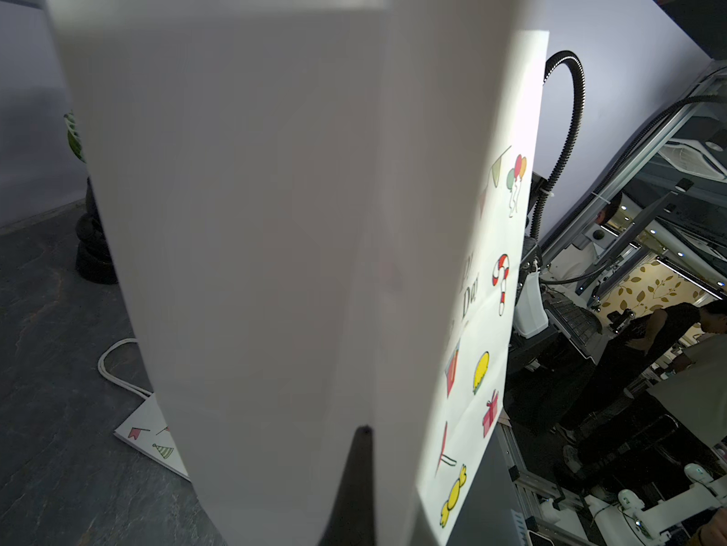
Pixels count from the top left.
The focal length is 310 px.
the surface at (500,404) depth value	7 inches.
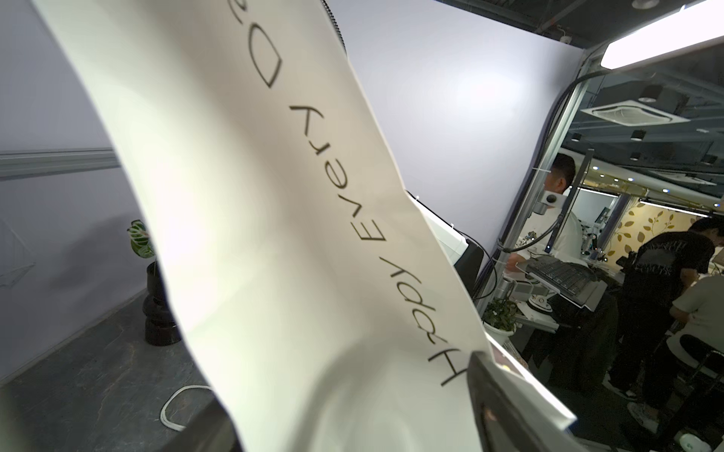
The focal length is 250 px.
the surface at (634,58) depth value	20 inches.
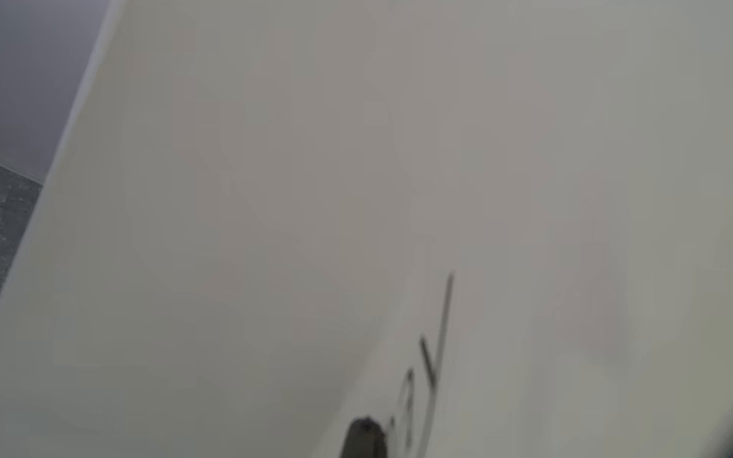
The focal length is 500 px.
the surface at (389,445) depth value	4 inches.
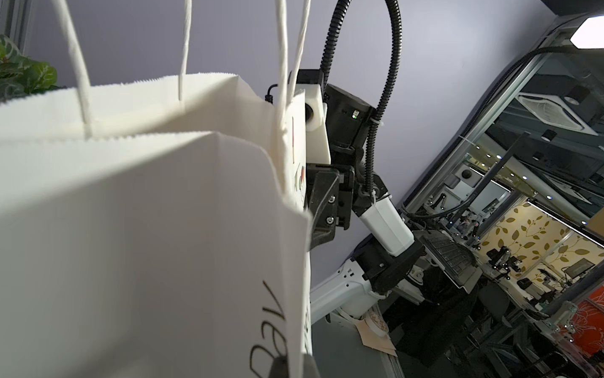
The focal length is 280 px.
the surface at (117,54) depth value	25 inches.
